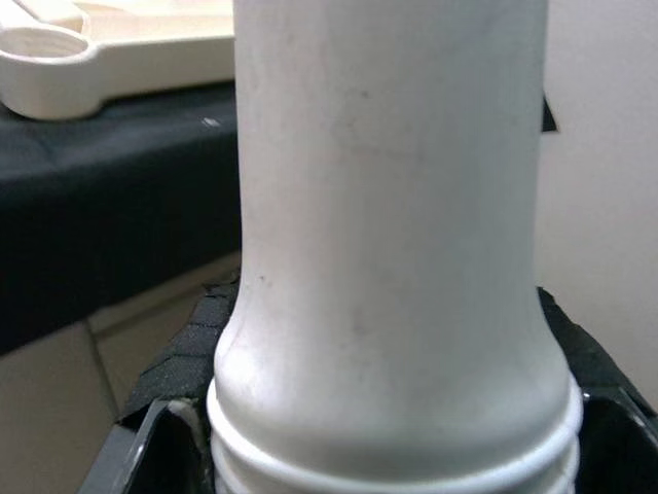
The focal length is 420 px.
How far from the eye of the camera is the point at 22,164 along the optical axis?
21.6 cm

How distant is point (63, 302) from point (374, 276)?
0.25 meters

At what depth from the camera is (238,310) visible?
0.06 metres

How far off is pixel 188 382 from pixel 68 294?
22.1 cm

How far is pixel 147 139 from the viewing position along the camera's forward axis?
253 millimetres

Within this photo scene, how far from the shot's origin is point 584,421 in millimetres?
61

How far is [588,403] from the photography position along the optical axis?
0.06 meters

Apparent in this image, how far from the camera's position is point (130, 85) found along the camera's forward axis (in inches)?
11.11

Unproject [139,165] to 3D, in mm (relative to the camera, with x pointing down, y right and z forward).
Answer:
(-48, -111, 243)

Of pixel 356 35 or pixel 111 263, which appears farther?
pixel 111 263

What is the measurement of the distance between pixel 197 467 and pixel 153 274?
0.24 meters

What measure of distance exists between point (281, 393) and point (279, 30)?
0.05m

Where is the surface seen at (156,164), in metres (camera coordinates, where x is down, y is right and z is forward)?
(-0.050, -0.104, 0.250)

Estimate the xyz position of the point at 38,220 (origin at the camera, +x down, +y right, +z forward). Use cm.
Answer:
(-1.4, -15.0, 21.5)

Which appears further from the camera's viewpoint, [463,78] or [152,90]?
[152,90]

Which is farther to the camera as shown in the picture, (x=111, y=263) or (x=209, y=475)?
(x=111, y=263)

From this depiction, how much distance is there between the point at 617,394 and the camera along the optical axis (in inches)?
2.37

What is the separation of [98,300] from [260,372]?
0.784 feet

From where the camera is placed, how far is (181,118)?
10.86 inches

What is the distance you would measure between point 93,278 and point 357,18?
0.819 feet

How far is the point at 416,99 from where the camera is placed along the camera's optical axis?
0.165 feet
